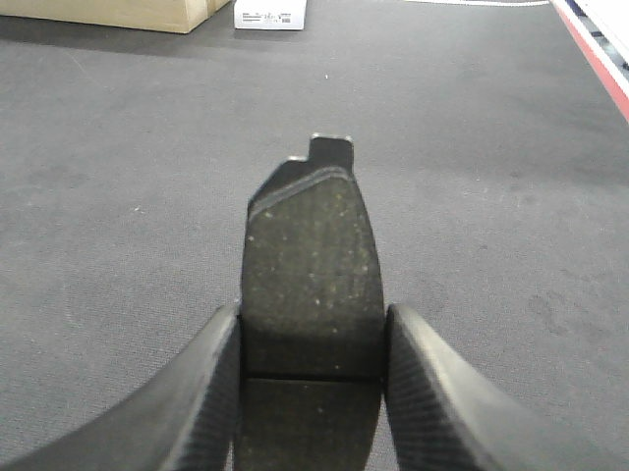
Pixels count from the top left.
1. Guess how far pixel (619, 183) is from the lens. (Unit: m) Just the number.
0.582
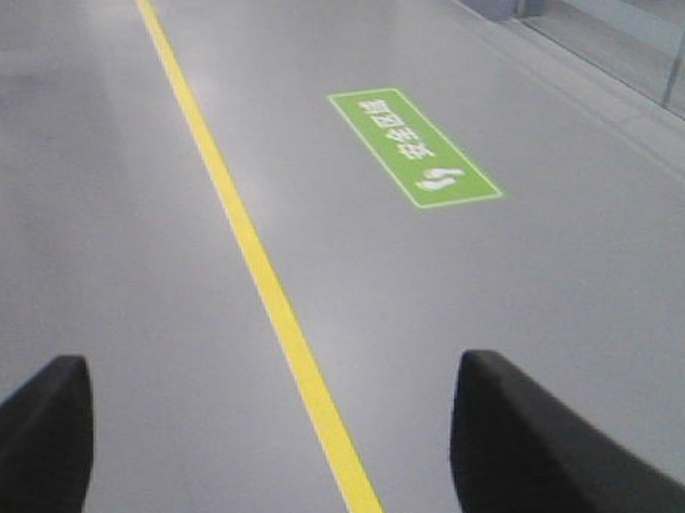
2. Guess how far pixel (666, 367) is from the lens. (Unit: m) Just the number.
1.583
